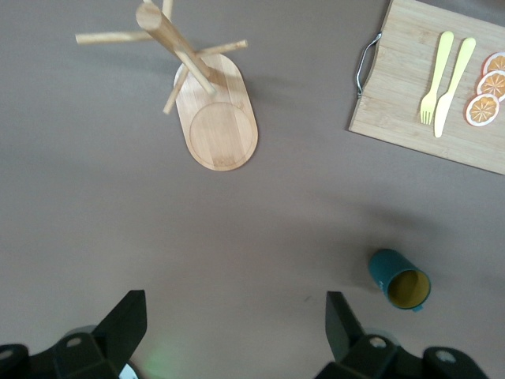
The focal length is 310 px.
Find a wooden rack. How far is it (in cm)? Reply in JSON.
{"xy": [217, 118], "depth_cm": 57.2}
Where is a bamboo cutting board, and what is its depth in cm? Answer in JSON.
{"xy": [394, 103], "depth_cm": 55.8}
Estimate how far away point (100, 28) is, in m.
0.554
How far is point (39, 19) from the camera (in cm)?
55.1
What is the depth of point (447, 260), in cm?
63.7
